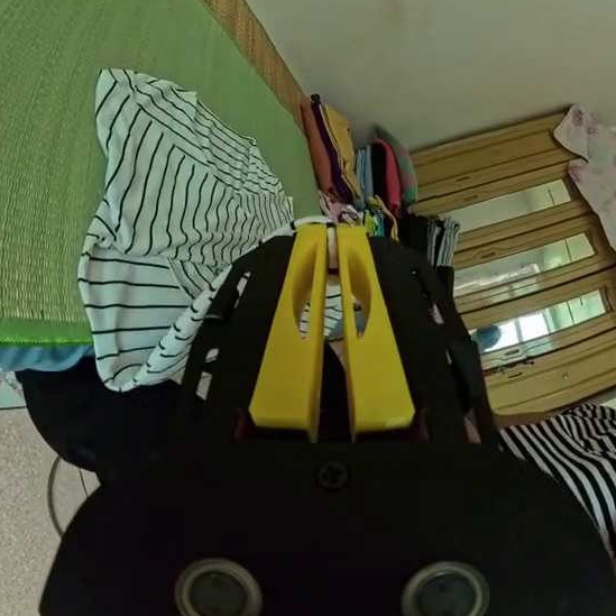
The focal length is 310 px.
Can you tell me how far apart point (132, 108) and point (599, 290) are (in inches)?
140.37

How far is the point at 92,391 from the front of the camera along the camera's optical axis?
1.416 feet

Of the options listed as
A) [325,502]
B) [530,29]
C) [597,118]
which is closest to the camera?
[325,502]

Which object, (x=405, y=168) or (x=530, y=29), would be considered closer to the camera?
(x=530, y=29)

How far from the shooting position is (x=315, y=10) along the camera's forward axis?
115.0 cm

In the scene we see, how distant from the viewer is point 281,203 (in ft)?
3.673

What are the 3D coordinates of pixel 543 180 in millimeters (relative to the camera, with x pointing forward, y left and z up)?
(2324, -2273, 1117)

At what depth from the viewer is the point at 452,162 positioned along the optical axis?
2.663 metres

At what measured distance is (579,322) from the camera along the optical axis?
2.309m

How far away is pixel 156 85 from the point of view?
0.533 meters

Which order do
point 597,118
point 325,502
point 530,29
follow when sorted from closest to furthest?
point 325,502 < point 530,29 < point 597,118

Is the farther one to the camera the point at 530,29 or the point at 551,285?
the point at 551,285

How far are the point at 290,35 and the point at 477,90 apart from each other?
5.239 feet

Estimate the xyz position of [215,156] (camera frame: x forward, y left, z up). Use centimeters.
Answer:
(75.8, 25.4, 39.2)

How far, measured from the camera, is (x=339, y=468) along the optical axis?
0.187ft

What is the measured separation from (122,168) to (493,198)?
306.0 centimetres

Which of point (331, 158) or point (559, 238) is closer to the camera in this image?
point (331, 158)

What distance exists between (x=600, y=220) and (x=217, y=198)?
322.5 cm

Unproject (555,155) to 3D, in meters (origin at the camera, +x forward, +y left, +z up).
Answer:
(2.228, -2.439, 1.363)

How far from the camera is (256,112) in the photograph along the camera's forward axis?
105.1 cm

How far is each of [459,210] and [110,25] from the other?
2995mm

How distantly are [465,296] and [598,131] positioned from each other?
2296 mm

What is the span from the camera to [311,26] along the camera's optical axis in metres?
1.253
